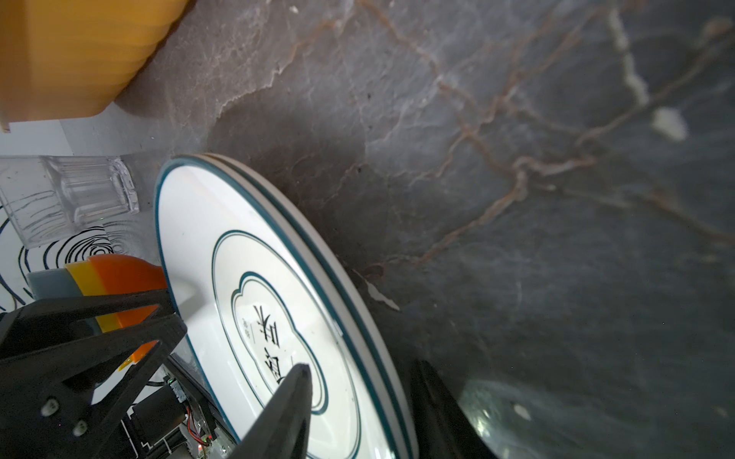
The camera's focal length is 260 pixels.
In camera coordinates, point column 414, row 381 has a depth of 9.1 cm.
The distance from the camera to point column 647, row 102 is 4.7 cm.
Point column 324, row 189 and point column 414, row 381 are 7.5 cm apart.
The depth at point column 289, row 379 is 8.3 cm.
